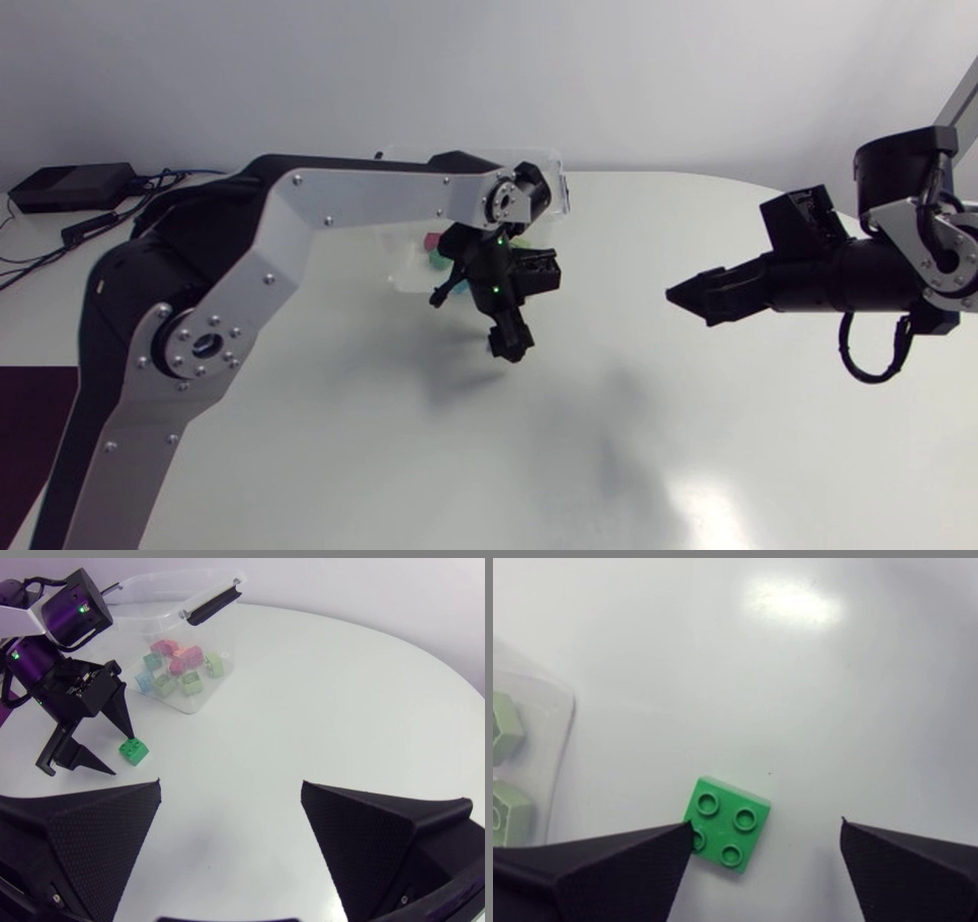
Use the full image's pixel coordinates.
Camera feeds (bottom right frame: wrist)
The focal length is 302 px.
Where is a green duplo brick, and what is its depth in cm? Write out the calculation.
Location: (728, 822)
Opposite edges: (687, 810), (757, 838)
Apparent span = √((757 − 687)² + (838 − 810)²) = 75 px
Physical span ≈ 3.1 cm
Depth = focal length × physical span ÷ apparent span = 302 × 3.1 ÷ 75 = 12.5 cm
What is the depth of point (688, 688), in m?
0.140
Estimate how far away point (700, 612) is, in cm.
14.2
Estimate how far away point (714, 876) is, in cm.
13.6
